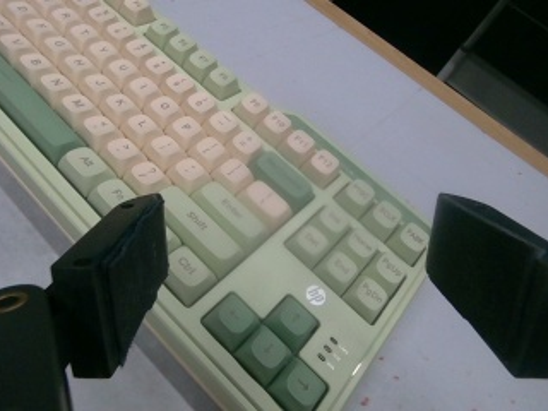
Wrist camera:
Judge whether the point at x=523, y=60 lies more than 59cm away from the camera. Yes
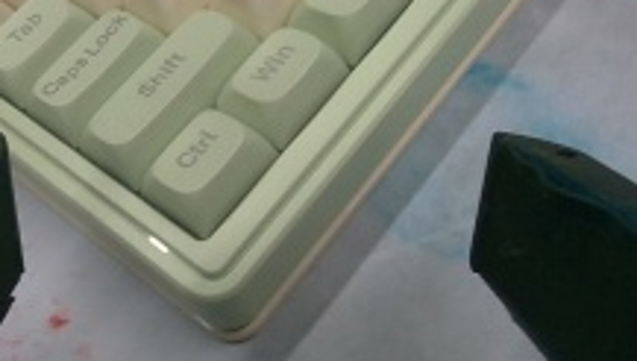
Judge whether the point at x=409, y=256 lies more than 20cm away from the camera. No
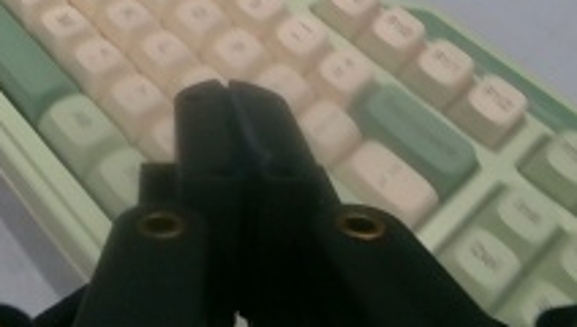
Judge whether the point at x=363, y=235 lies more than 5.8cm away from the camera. Yes
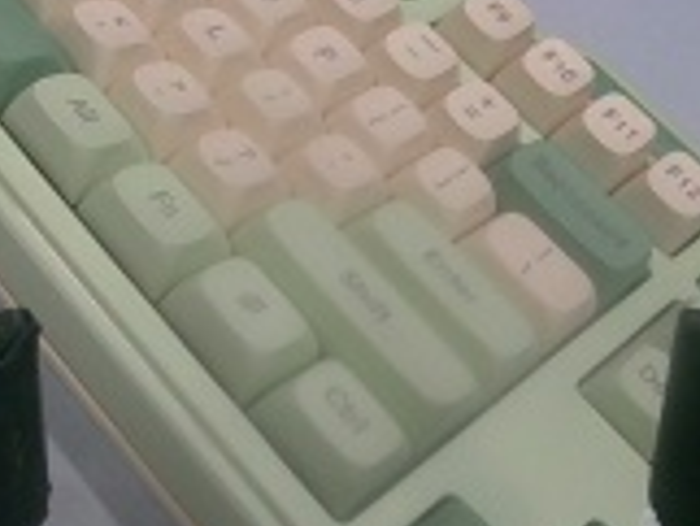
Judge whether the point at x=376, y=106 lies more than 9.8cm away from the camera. Yes
